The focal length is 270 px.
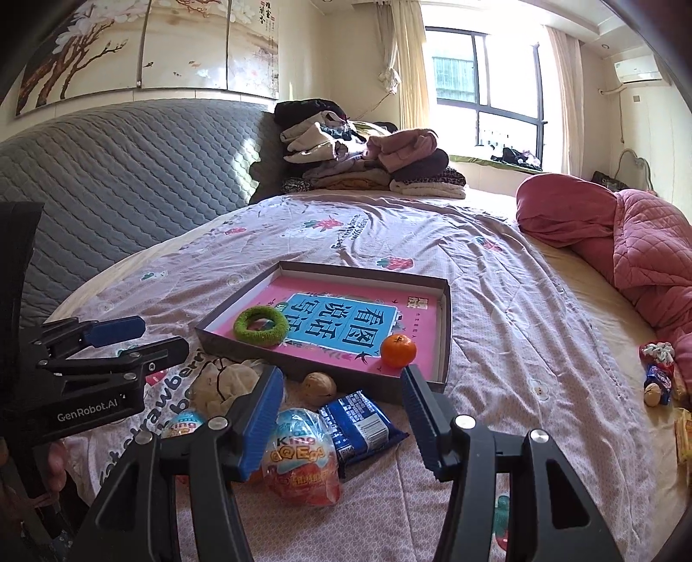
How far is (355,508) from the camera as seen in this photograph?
0.505 ft

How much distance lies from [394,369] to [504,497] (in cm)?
17.4

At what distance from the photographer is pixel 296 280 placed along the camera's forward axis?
46.6cm

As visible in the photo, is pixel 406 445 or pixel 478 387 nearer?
pixel 406 445

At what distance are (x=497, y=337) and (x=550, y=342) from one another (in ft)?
0.28

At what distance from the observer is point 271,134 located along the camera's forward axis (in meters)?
1.25

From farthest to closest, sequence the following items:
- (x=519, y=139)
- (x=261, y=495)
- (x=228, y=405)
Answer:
(x=519, y=139) > (x=228, y=405) > (x=261, y=495)

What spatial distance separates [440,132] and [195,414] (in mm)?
3499

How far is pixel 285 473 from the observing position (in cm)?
14.2

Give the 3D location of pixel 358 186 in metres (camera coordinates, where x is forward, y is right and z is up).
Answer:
(1.275, 0.077, 0.596)

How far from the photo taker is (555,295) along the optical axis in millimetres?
354

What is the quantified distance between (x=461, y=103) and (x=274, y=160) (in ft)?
8.96

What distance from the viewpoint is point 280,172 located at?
1327 mm

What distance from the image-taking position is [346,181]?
1.29 m

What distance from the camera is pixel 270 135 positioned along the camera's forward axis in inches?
49.15

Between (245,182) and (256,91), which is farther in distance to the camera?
(256,91)

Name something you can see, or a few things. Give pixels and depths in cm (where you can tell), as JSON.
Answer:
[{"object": "green ring", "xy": [261, 325]}, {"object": "blue snack packet", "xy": [363, 426], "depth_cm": 19.4}, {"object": "beige pouch", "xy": [221, 383], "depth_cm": 20.9}, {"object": "grey headboard", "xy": [108, 173]}, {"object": "walnut", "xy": [319, 385], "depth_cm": 23.0}, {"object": "shallow grey box", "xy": [446, 329]}]

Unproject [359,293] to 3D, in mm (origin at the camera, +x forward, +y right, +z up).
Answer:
(421, 26, 15)
